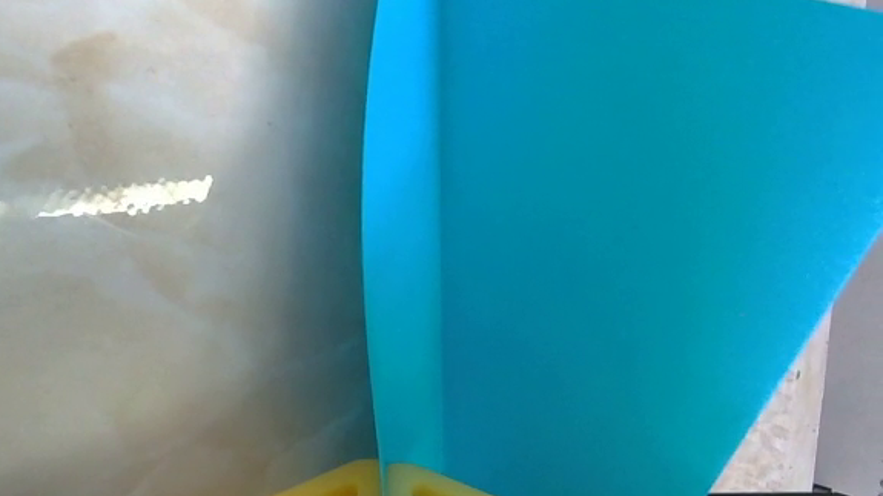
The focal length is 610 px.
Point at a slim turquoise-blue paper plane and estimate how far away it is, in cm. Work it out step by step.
Pixel: (625, 155)
Edges: (364, 168), (819, 316)
Size in the image = √((819 - 364)² + (316 - 168)²) = 478 px
Physical size ≈ 6.7 cm
Distance = focal length × physical size / size in the image = 610 × 6.7 / 478 = 8.6 cm
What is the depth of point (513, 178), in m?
0.094
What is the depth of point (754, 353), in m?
0.086
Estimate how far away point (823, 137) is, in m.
0.075
